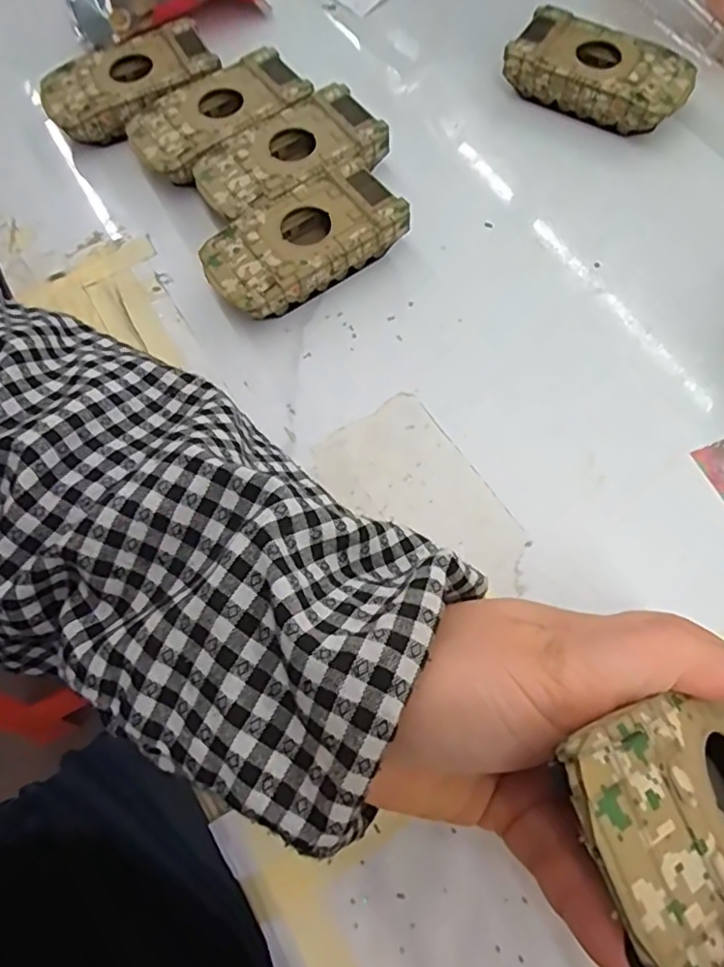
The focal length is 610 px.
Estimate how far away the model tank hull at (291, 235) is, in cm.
30.1
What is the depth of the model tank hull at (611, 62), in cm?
34.0
